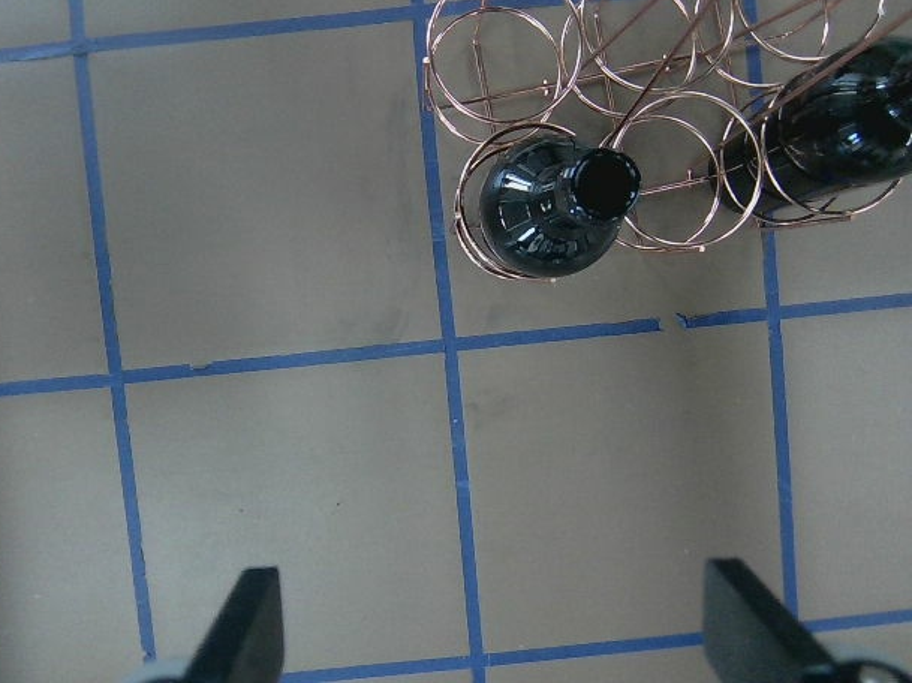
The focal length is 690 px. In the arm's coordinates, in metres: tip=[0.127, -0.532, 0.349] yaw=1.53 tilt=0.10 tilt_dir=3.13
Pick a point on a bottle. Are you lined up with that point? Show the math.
Bottle: pixel (557, 196)
Going straight down, the gripper lands at: (456, 404)
Offset right in the picture ≈ 0.036 m
Offset up in the picture ≈ 0.108 m
Picture right, in the arm's axes = (cos(yaw), sin(yaw)) = (cos(1.53), sin(1.53)) = (0.041, 0.999)
Picture up, in the arm's axes = (-sin(yaw), cos(yaw)) = (-0.999, 0.041)
Move = offset right × picture right + offset up × picture up = 0.036 × (0.041, 0.999) + 0.108 × (-0.999, 0.041) = (-0.106, 0.040) m
New position = tip + move = (0.127, -0.532) + (-0.106, 0.040) = (0.021, -0.492) m
Distance to move = √((-0.106)² + 0.040²) = 0.113 m
Lined up (within 0.02 m)? 0.113 ≥ 0.02, so no
